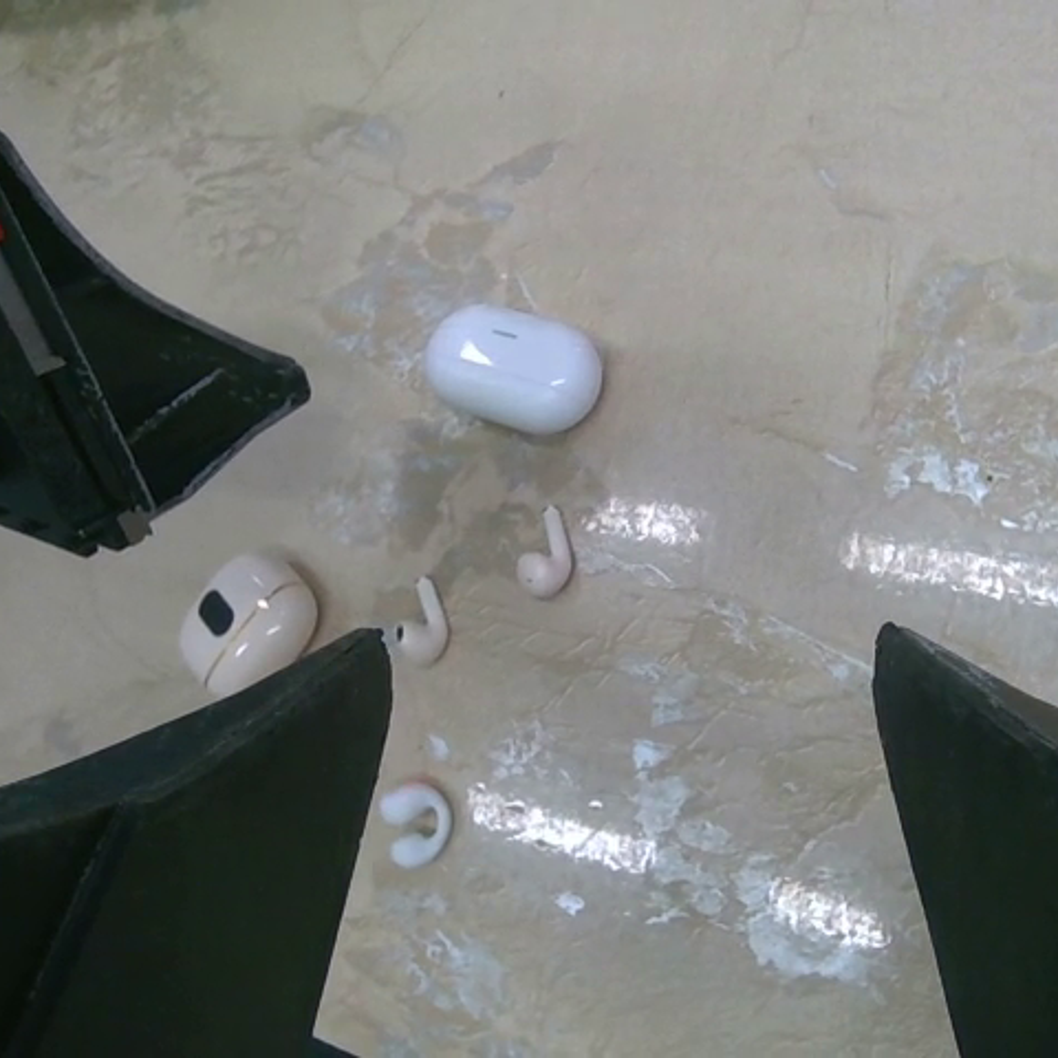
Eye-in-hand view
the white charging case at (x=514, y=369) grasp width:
3.7 centimeters
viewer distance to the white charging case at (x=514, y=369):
29.0 centimeters
